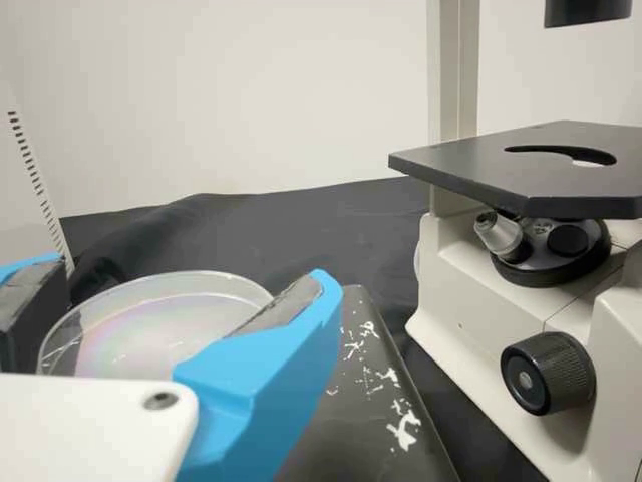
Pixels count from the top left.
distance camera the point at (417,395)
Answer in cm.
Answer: 19.8 centimetres
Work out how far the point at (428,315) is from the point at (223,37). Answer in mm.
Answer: 844 millimetres
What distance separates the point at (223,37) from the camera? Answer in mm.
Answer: 1002 millimetres
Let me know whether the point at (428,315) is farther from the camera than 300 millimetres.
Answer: Yes
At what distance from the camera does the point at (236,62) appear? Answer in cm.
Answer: 102.2 centimetres
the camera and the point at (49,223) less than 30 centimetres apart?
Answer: No
